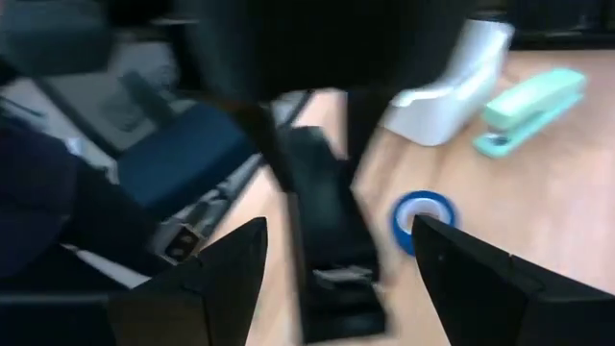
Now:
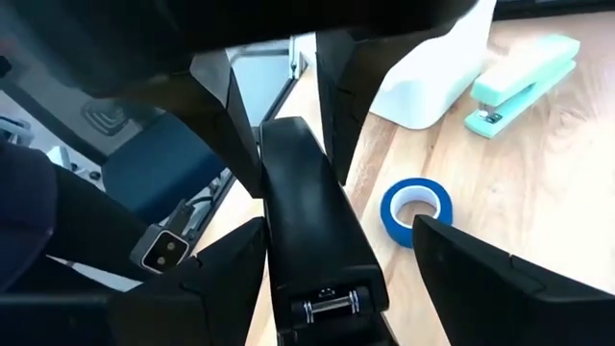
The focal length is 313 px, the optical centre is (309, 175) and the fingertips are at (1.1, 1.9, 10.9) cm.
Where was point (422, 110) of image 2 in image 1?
[434, 128]
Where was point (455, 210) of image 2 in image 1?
[461, 222]
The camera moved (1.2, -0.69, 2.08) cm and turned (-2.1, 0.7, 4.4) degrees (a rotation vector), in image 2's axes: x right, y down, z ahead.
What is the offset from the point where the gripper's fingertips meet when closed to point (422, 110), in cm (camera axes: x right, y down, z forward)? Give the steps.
Match in image 1: (434, 128)
Lens distortion: small
With the camera's turn undone = (434, 128) rotated by (2.1, -0.7, -4.4) degrees = (426, 107)
Parallax in x = 426 - 422 = 4 px, too small to triangulate
Depth ≈ 32.8 cm
Right of the camera ≈ 12.0 cm
Down from the camera ≈ -6.9 cm
Offset = (right, down, depth) - fingertips = (12.0, -6.9, 32.8) - (1.1, 1.9, 10.9) = (10.9, -8.8, 21.9) cm
If I closed now, would that point be between the fingertips? no
